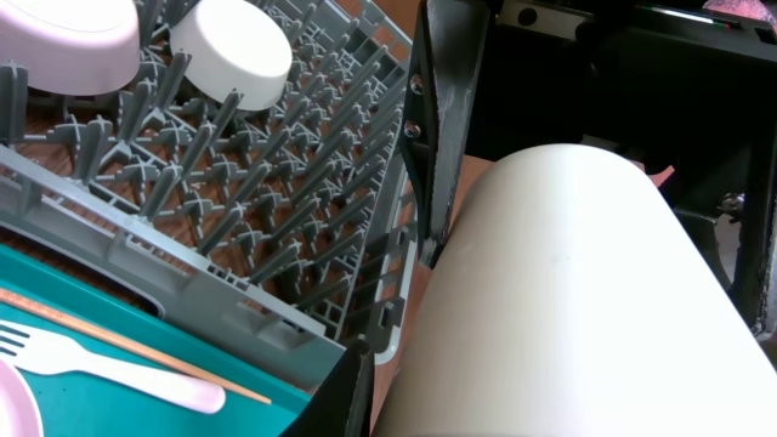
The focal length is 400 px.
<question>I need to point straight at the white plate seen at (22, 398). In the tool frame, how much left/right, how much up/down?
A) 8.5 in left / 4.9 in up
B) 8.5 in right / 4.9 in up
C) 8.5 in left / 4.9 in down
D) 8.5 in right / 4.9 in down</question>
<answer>C) 8.5 in left / 4.9 in down</answer>
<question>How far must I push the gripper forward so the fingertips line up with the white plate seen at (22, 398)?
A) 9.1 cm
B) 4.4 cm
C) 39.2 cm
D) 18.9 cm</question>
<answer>A) 9.1 cm</answer>
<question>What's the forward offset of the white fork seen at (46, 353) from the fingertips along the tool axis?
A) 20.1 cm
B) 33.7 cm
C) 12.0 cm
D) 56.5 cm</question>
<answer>C) 12.0 cm</answer>
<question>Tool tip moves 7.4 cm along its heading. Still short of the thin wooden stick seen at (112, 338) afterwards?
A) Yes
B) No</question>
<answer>A) Yes</answer>
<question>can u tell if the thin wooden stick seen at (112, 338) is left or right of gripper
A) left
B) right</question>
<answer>A) left</answer>
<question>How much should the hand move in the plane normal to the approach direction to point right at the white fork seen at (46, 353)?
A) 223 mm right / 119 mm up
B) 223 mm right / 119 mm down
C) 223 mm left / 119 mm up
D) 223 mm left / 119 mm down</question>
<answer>D) 223 mm left / 119 mm down</answer>
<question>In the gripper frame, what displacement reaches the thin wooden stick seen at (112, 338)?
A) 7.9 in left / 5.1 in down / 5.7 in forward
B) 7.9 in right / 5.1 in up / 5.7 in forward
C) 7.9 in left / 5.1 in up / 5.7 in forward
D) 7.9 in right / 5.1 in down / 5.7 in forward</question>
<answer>A) 7.9 in left / 5.1 in down / 5.7 in forward</answer>
